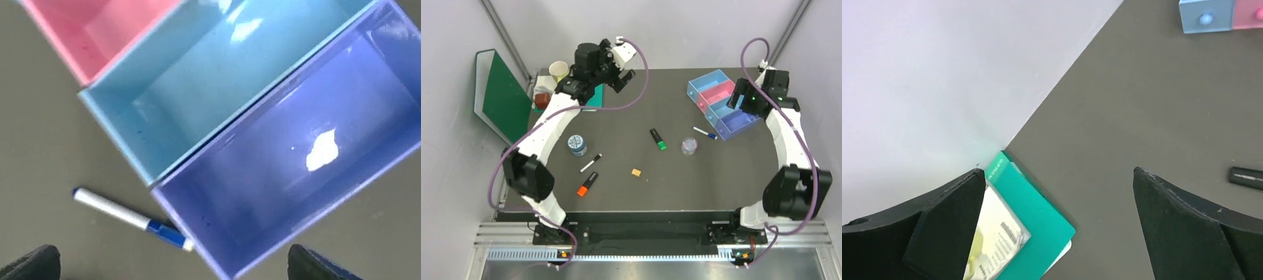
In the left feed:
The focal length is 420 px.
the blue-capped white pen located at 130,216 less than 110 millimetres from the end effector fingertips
no
